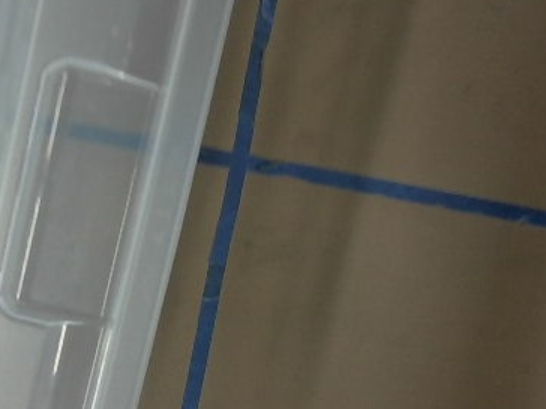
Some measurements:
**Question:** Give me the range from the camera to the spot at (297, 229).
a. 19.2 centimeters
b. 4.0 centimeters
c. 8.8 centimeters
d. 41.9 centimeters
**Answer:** d

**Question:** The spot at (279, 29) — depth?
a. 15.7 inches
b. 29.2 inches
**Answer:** a

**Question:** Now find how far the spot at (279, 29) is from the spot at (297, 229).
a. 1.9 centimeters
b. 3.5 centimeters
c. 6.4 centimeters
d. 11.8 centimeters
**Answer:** d

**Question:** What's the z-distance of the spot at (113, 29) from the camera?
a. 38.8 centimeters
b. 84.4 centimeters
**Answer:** a

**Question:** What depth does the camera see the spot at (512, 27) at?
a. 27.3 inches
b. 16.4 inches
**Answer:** b

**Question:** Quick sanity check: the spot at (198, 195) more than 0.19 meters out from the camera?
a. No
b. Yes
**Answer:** b

